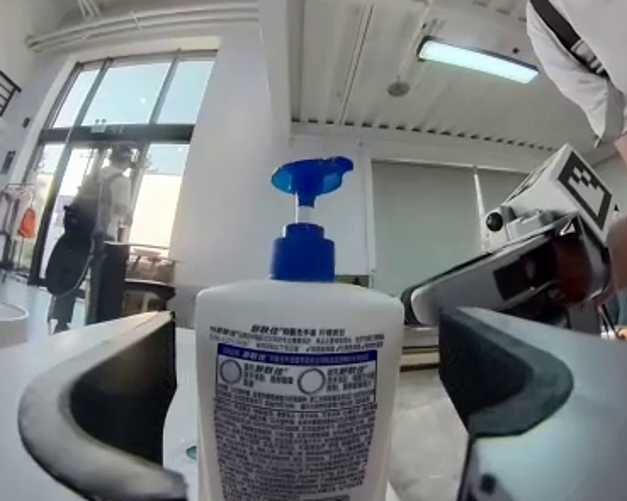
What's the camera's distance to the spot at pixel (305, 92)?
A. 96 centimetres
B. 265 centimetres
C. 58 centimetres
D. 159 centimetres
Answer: B
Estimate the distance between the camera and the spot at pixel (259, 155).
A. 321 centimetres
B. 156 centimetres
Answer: A
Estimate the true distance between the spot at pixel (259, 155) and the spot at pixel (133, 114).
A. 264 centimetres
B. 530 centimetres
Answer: A
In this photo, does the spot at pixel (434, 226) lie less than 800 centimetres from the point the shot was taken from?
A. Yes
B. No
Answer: A
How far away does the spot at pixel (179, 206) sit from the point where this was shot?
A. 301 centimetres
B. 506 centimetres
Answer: A
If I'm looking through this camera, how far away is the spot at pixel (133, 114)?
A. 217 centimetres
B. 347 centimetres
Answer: B
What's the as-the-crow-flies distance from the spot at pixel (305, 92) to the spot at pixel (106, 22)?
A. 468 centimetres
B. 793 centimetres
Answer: A
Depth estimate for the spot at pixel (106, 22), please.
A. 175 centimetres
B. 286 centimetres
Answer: B
